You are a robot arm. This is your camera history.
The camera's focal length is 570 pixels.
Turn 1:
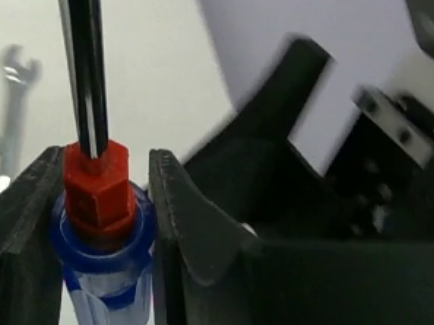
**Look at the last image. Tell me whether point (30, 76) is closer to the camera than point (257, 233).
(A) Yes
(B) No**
(B)

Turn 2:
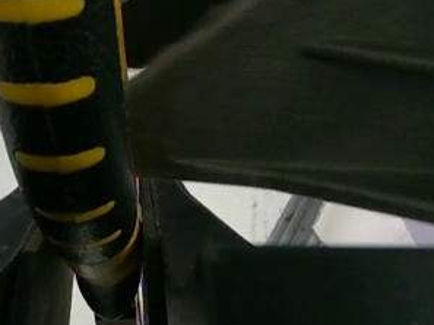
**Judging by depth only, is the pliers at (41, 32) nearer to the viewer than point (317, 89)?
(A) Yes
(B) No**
(A)

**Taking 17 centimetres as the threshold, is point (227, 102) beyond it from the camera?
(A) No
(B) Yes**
(A)

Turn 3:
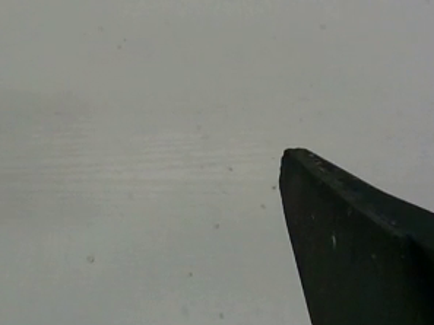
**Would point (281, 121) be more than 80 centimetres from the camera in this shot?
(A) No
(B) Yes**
(A)

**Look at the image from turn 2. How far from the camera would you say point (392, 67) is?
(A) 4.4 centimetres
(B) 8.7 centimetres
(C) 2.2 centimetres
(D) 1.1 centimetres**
(B)

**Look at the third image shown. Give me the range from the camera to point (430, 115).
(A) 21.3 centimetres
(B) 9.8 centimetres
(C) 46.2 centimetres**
(C)

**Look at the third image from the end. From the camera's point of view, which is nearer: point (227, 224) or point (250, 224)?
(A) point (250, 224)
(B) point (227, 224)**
(B)

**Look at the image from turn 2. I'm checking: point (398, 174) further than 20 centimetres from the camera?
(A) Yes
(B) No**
(B)

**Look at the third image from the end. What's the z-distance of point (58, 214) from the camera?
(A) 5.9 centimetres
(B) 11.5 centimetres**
(B)

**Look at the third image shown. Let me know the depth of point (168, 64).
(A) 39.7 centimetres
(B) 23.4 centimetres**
(A)

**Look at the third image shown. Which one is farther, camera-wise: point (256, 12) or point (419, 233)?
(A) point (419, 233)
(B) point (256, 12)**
(B)

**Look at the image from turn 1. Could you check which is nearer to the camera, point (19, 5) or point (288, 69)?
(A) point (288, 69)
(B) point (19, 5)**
(A)

